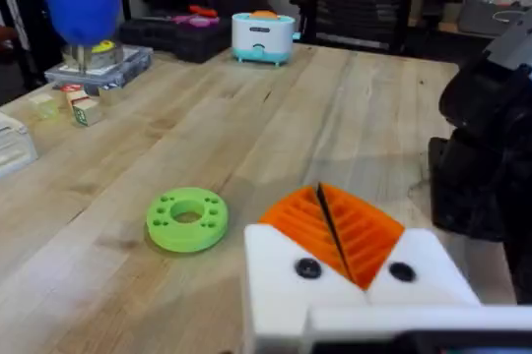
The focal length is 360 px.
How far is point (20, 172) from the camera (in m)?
0.477
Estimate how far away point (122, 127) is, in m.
0.575
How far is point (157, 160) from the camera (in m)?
0.500
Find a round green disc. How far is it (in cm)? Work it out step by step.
Location: (186, 215)
Endpoints: (147, 220), (227, 220)
Size in the image = 227 − 147 = 80 px
Actual size ≈ 8.5 cm
Depth = focal length × actual size / size in the image = 360 × 8.5 / 80 = 38.2 cm
